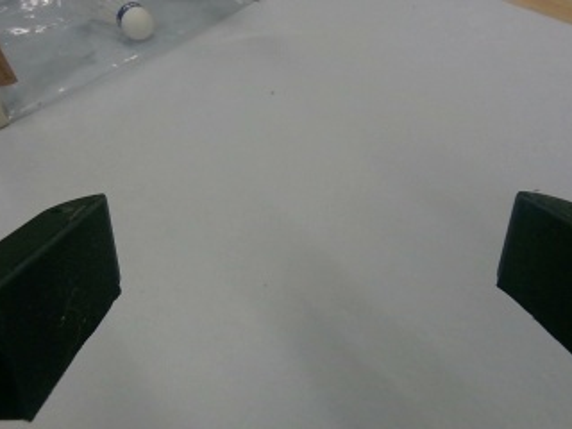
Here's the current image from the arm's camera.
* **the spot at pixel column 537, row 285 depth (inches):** 3
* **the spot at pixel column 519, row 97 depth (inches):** 10
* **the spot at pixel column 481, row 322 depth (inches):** 7
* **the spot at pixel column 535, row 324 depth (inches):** 7
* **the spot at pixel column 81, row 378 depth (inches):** 7
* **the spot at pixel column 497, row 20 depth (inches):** 12
